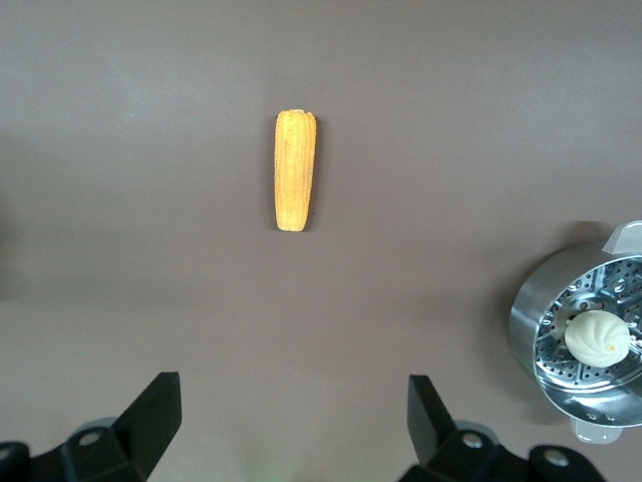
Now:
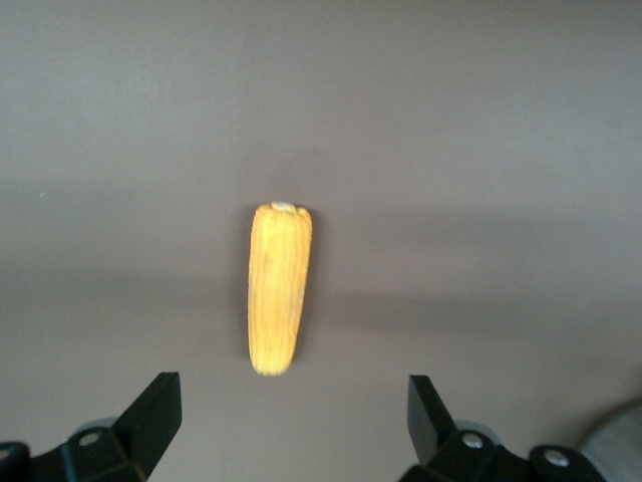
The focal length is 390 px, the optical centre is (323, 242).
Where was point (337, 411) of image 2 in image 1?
[340, 268]
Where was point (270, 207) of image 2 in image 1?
[288, 110]
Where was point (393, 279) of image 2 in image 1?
[375, 164]
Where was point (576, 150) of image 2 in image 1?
[497, 63]
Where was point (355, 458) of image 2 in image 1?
[355, 305]
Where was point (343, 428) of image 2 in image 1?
[345, 281]
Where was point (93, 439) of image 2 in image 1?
on the gripper
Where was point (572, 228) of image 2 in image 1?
[500, 121]
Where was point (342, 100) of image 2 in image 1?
[333, 37]
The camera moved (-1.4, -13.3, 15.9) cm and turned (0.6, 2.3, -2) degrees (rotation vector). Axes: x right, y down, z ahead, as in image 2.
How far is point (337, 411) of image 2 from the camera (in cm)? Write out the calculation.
Match in image 1: (340, 268)
Lens distortion: small
With the camera's turn undone = (340, 268) rotated by (-0.6, -2.3, 2) degrees = (323, 272)
Disparity in y = 272 - 411 = -139 px
Pixels from centre = 272 - 242 = 30 px
Depth = (focal length · move down - pixels from centre · move ahead) / disparity = (390 · (-13.3) - 30 · 15.9) / (-139) = (-5187 - 477) / (-139) = -5664 / (-139) = 40.7 cm
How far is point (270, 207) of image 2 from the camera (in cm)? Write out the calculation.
Match in image 1: (288, 110)
Lens distortion: small
With the camera's turn undone = (288, 110) rotated by (-0.6, -2.3, 2) degrees = (277, 113)
Disparity in y = 113 - 207 = -94 px
Pixels from centre = 113 - 242 = -129 px
Depth = (focal length · move down - pixels from centre · move ahead) / disparity = (390 · (-13.3) - (-129) · 15.9) / (-94) = (-5187 - (-2051.1)) / (-94) = -3135.9 / (-94) = 33.4 cm
